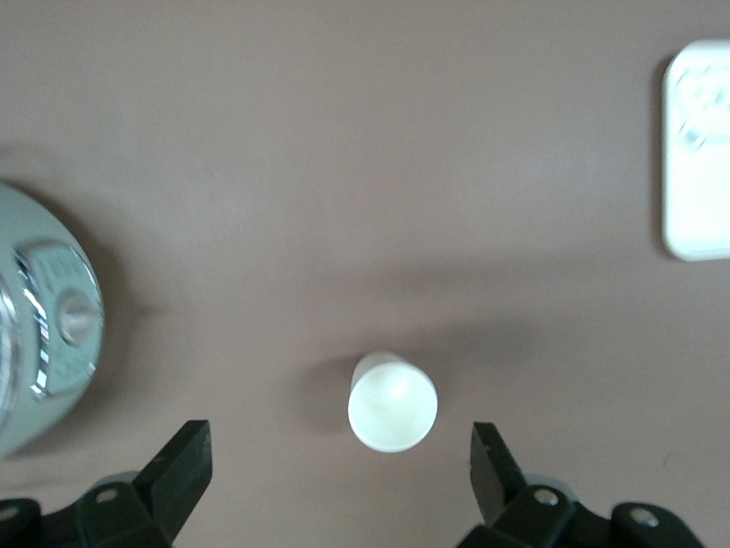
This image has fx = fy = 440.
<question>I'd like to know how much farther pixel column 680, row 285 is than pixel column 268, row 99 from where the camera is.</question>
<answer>7 centimeters</answer>
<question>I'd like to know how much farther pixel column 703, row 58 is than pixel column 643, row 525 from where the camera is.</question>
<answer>37 centimeters</answer>
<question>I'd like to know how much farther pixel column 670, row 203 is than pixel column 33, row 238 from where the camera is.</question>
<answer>14 centimeters</answer>
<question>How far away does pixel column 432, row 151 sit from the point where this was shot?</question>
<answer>45 centimeters</answer>
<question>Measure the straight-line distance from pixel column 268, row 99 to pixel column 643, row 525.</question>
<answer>43 centimeters</answer>
